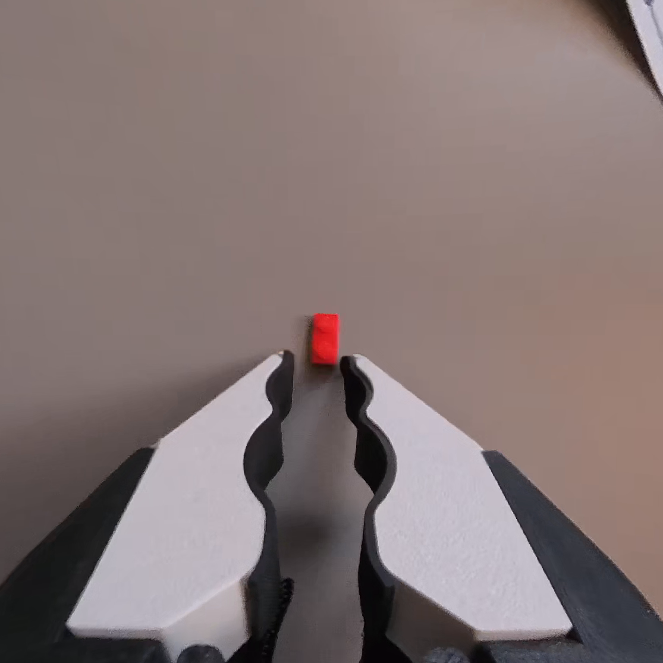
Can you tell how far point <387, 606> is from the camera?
roughly 6.6 cm
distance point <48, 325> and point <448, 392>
roughly 13.4 cm
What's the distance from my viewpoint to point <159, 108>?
roughly 17.3 cm
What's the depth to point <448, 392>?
roughly 15.6 cm
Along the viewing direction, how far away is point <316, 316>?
roughly 15.8 cm
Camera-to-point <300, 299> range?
roughly 16.2 cm
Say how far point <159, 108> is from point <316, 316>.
roughly 8.8 cm
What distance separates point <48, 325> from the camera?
roughly 16.0 cm
